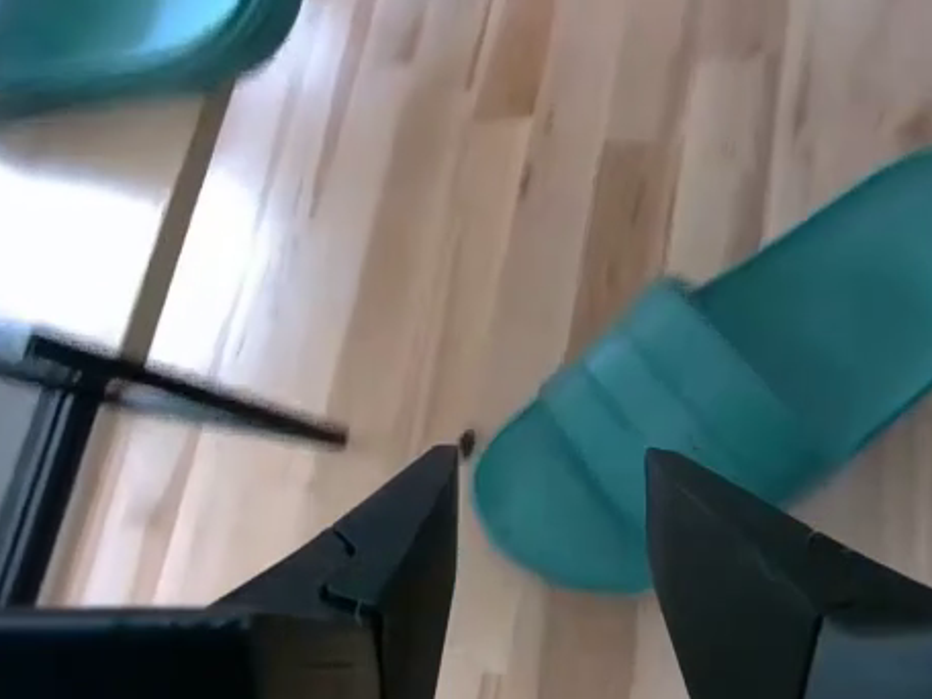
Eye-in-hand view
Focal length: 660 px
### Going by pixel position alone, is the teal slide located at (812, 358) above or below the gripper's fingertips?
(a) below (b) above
b

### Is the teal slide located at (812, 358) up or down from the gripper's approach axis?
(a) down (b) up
a

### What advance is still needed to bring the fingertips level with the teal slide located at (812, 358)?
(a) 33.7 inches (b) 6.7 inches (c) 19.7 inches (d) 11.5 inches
b

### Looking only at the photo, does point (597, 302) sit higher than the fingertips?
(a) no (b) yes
b

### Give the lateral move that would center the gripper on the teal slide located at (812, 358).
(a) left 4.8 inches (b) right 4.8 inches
b

